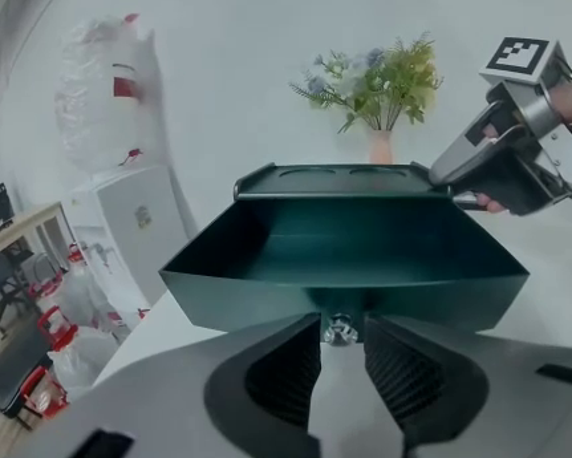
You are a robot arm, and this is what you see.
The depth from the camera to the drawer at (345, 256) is 19.9 centimetres.
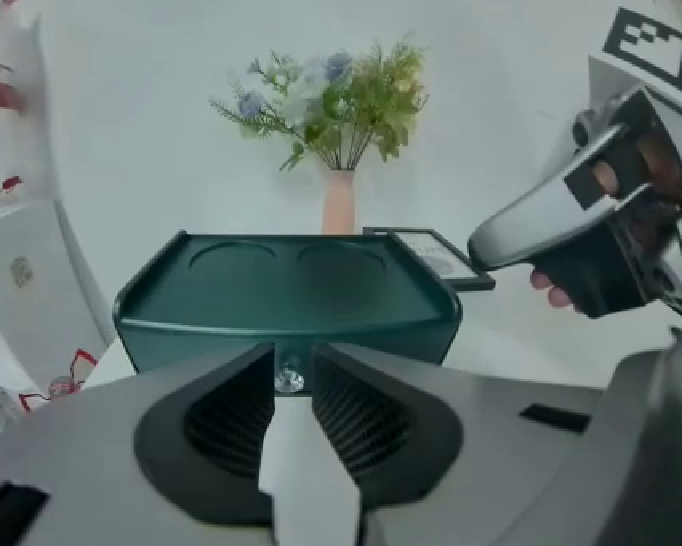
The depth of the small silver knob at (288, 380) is 16.5 centimetres.
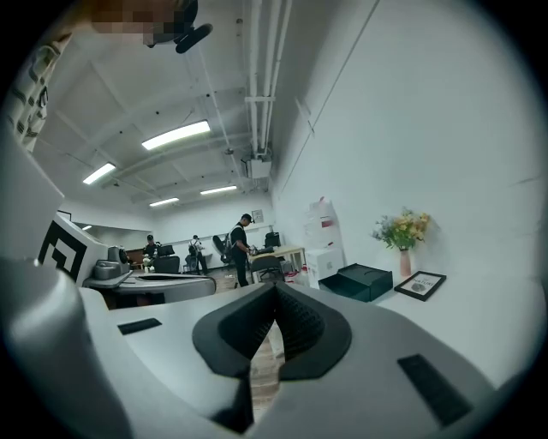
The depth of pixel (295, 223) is 261.3 centimetres.
